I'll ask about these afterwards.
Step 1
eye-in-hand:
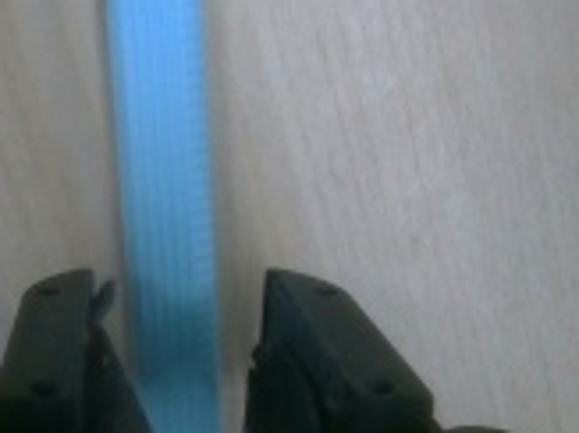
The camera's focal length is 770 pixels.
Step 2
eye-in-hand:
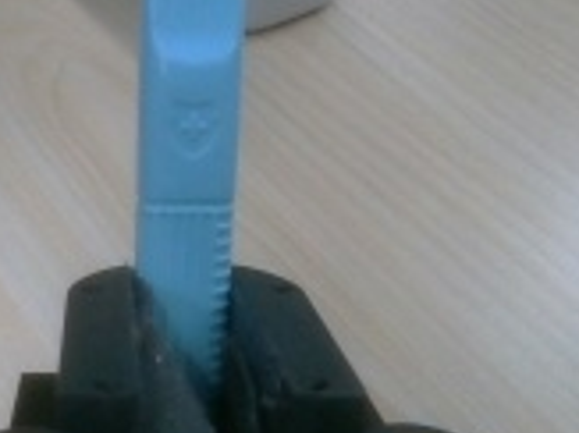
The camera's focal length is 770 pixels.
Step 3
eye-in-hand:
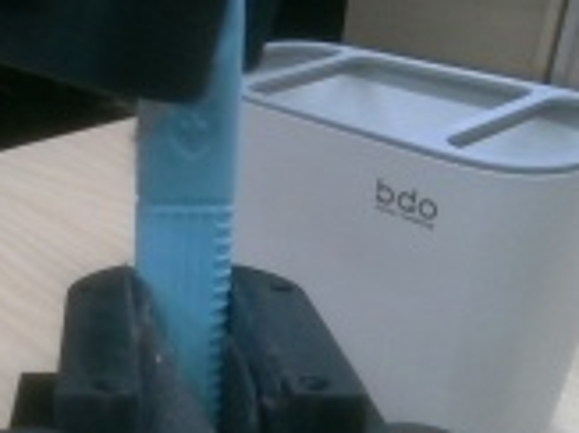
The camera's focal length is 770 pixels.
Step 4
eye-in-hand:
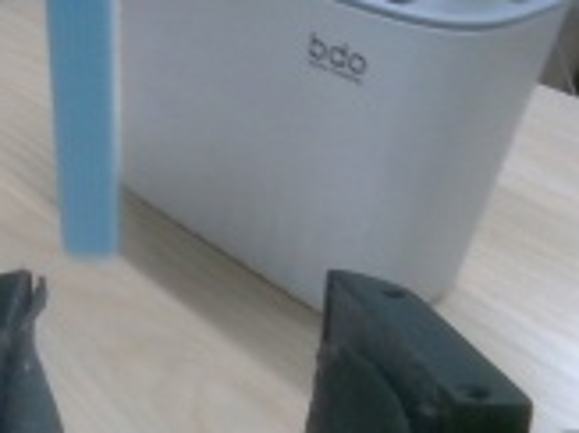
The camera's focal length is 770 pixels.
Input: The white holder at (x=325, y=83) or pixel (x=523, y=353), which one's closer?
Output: The white holder at (x=325, y=83).
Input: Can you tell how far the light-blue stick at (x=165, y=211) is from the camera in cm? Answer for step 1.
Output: 11.4 cm.
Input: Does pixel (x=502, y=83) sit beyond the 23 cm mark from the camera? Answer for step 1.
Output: Nope.
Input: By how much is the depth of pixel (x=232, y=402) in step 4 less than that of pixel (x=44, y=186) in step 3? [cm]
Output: 22.7 cm.
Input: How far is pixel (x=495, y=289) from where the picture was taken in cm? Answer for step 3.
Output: 23.3 cm.
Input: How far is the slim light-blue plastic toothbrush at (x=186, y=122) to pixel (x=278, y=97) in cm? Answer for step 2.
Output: 21.0 cm.
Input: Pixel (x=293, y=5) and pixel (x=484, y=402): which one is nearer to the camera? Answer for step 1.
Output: Pixel (x=293, y=5).
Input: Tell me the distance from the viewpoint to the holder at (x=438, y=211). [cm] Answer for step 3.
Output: 22.9 cm.
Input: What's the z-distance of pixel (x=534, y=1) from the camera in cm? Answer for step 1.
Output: 12.3 cm.
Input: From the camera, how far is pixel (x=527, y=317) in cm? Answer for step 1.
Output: 13.5 cm.
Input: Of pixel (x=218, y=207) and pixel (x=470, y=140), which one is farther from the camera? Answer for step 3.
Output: Pixel (x=470, y=140).
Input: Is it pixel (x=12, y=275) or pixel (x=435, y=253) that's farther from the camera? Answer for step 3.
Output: Pixel (x=12, y=275).
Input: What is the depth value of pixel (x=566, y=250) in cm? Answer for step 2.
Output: 26.8 cm.
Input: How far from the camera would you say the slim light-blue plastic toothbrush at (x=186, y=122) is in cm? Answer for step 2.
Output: 8.0 cm.
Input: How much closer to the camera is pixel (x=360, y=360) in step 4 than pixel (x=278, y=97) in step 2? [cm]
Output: 19.6 cm.
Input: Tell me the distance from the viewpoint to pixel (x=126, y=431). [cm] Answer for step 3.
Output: 6.7 cm.
